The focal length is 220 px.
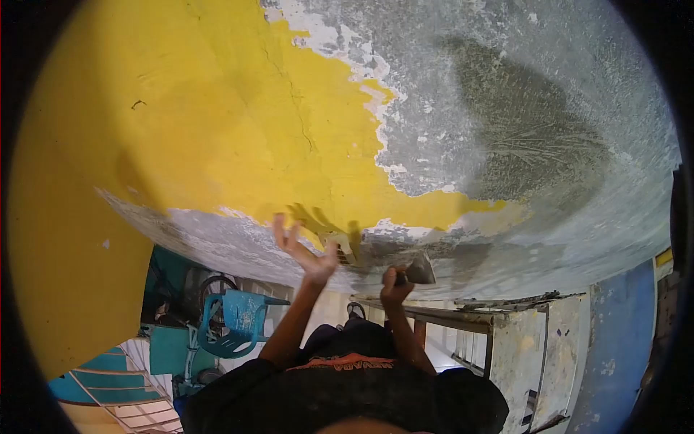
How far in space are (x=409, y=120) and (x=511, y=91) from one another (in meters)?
0.097

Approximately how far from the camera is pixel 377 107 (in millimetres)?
168

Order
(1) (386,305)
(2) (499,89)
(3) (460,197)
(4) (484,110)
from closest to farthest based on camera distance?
(2) (499,89) → (4) (484,110) → (3) (460,197) → (1) (386,305)

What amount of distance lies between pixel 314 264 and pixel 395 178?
7.61 inches

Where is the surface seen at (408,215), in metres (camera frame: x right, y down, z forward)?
(0.097, -0.010, 0.352)

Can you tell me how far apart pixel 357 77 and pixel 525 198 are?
10.99 inches

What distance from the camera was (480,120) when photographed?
15.6 centimetres

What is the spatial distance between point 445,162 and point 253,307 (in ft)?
5.610

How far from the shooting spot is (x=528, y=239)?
380mm

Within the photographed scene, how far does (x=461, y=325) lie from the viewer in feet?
1.122

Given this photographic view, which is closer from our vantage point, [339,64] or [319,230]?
[339,64]

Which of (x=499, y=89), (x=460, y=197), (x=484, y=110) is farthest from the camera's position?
(x=460, y=197)

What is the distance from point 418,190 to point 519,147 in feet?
0.466

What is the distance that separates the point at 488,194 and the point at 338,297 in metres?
1.775

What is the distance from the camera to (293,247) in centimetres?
33.1

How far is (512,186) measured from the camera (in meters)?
0.230

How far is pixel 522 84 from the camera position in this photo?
0.352ft

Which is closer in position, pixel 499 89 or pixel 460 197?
pixel 499 89

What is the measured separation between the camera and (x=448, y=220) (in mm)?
347

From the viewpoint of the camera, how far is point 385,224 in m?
0.389

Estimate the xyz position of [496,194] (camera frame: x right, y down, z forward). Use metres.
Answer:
(0.203, -0.037, 0.254)

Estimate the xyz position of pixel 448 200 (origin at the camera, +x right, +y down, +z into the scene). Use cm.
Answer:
(14.0, -2.9, 28.9)
